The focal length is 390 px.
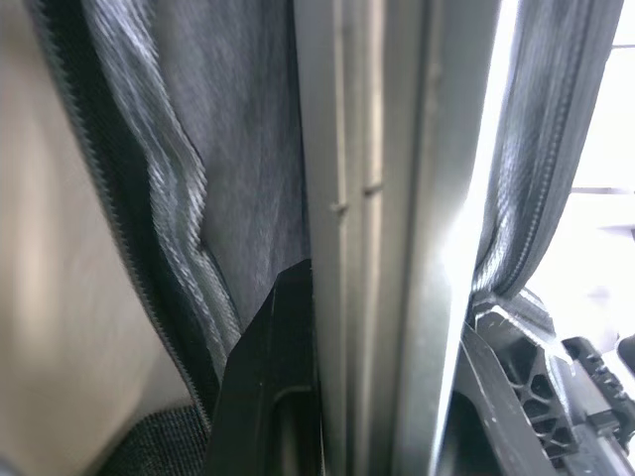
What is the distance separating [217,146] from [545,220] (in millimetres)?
81

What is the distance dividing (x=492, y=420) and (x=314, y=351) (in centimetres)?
2.8

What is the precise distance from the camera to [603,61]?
8.2cm

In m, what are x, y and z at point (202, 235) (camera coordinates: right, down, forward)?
(-0.025, -0.001, 0.083)

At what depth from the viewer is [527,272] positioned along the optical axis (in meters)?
0.106

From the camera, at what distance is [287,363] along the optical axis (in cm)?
6.0

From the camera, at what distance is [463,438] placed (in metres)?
0.058

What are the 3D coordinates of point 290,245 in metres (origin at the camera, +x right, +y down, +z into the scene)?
(-0.007, 0.002, 0.091)

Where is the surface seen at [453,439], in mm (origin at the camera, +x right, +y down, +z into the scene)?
(21, 32, 60)

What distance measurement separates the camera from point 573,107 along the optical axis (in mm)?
86

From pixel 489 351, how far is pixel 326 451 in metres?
0.033

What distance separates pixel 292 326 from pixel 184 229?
0.033 meters

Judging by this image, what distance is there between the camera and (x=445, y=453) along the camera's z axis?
61mm

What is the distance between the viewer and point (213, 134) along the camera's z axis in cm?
7.4

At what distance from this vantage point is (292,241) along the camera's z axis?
0.091m

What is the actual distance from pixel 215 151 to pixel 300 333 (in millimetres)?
39

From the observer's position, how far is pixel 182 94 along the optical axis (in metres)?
0.070

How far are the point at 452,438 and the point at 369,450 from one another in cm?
1.4
